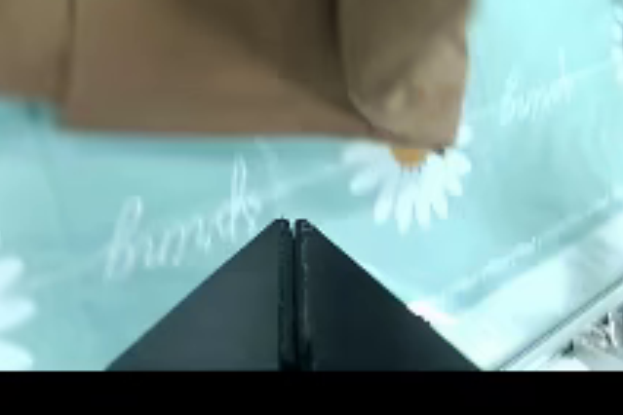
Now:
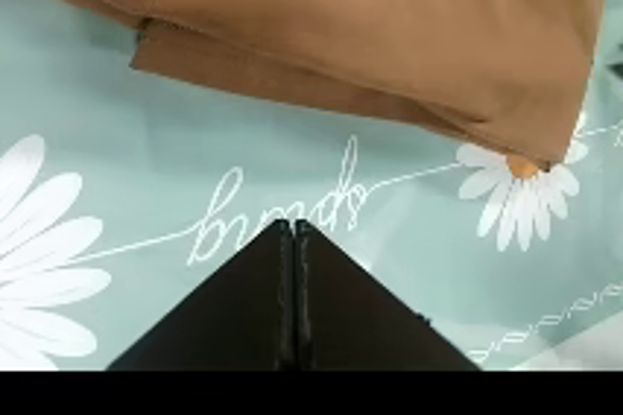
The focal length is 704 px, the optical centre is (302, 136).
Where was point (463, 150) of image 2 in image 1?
[348, 151]
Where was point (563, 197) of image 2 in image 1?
[455, 177]
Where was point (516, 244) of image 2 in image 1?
[416, 224]
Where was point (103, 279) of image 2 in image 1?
[32, 305]
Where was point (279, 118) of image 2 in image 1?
[168, 151]
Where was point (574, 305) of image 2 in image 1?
[486, 269]
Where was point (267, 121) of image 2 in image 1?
[157, 155]
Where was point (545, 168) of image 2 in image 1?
[432, 154]
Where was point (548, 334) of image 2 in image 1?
[463, 299]
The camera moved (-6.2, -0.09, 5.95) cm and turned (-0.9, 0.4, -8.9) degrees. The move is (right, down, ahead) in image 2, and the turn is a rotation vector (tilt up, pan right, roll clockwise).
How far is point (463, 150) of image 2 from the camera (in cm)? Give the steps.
Same point in image 1: (348, 151)
Lens distortion: small
Without the rotation = (348, 151) rotated by (0.9, -0.4, 8.9) degrees = (341, 147)
Parallax in x = 341 - 463 = -122 px
Pixels from centre = 341 - 302 = 39 px
Depth = (focal length × move right - pixels from centre × move ahead) / parallax = (704 × (-6.2) - 39 × 5.95) / (-122) = (-4364.8 - 232.05) / (-122) = -4596.85 / (-122) = 37.7 cm
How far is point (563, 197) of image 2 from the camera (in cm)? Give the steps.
Same point in image 1: (455, 177)
Lens distortion: small
Without the rotation = (455, 177) rotated by (0.9, -0.4, 8.9) degrees = (442, 189)
Parallax in x = 442 - 563 = -121 px
Pixels from centre = 442 - 302 = 140 px
Depth = (focal length × move right - pixels from centre × move ahead) / parallax = (704 × (-6.2) - 140 × 5.95) / (-121) = (-4364.8 - 833) / (-121) = -5197.8 / (-121) = 43.0 cm
